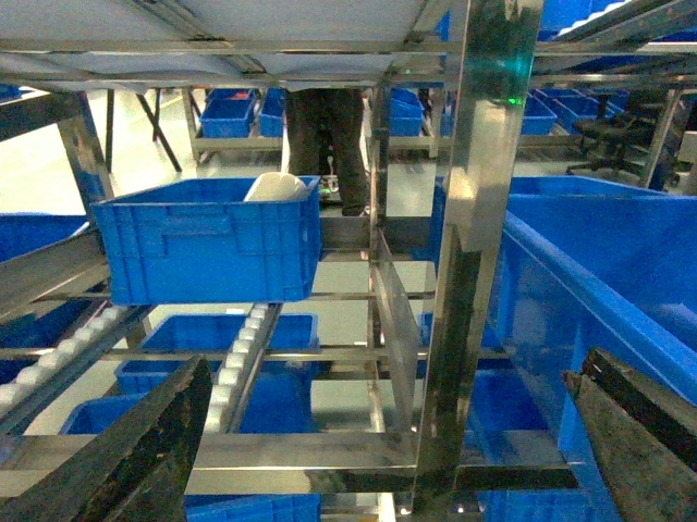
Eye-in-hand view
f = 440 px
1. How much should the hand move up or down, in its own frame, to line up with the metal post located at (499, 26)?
0.064 m up
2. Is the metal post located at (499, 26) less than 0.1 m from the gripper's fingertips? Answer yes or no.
no
